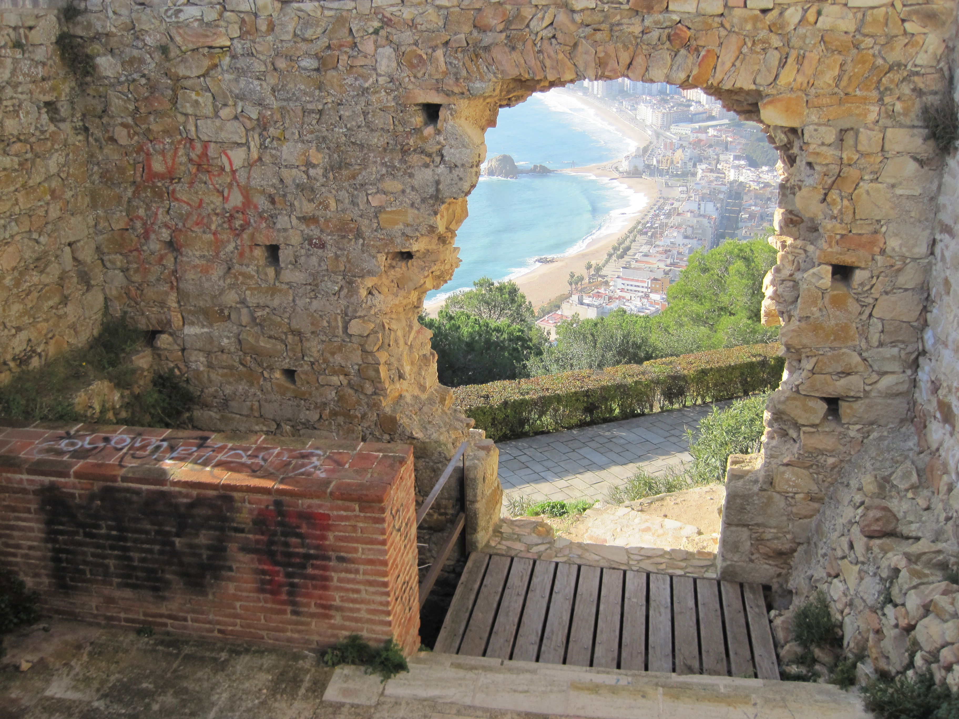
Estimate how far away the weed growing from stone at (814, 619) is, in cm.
446.9
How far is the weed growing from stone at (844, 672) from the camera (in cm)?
391.0
